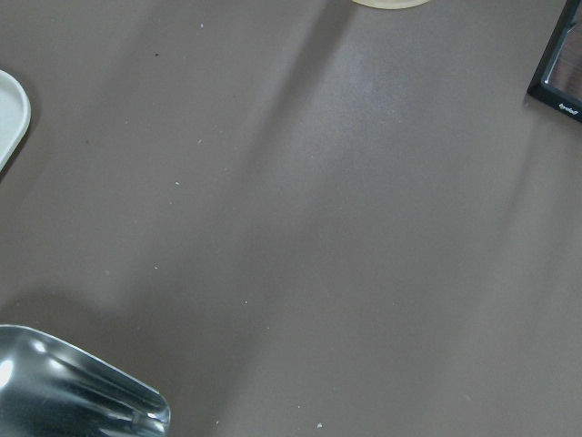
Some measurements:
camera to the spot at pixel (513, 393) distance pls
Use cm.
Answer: 30.8 cm
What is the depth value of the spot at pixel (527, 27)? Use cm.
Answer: 35.7 cm
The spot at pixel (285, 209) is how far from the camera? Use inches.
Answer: 12.5 in
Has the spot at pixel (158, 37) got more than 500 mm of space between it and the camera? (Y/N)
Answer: N
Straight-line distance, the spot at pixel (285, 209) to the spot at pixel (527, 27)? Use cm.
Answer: 26.1 cm
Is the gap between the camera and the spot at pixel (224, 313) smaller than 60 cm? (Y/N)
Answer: Y
